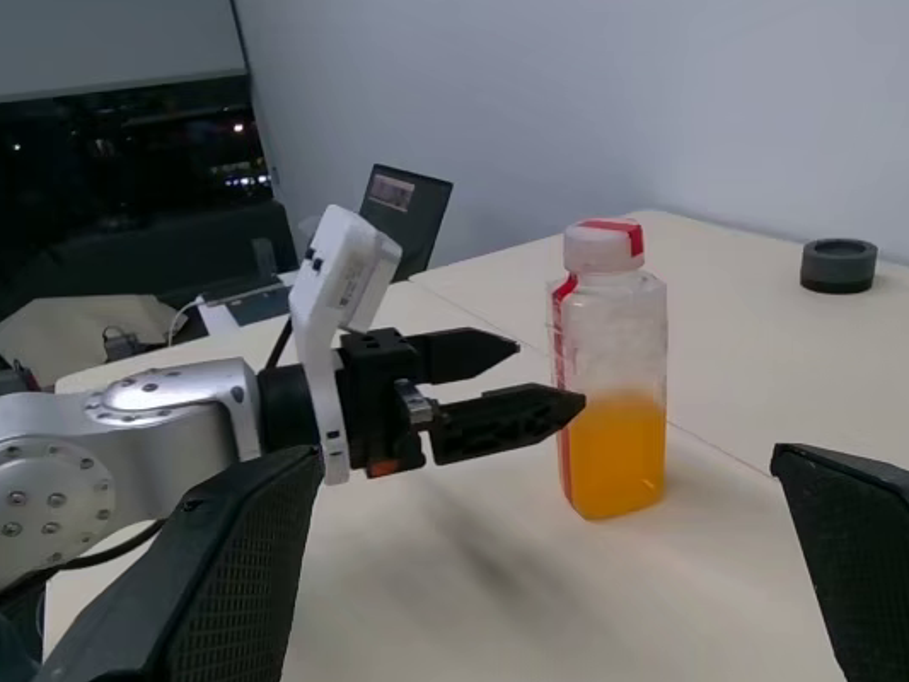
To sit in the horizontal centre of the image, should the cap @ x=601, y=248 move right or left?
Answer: Left
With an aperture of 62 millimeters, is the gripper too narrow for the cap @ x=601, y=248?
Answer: No
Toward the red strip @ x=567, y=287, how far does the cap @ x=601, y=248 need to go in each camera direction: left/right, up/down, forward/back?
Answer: 15 millimeters to the left, 17 millimeters down and 13 millimeters forward
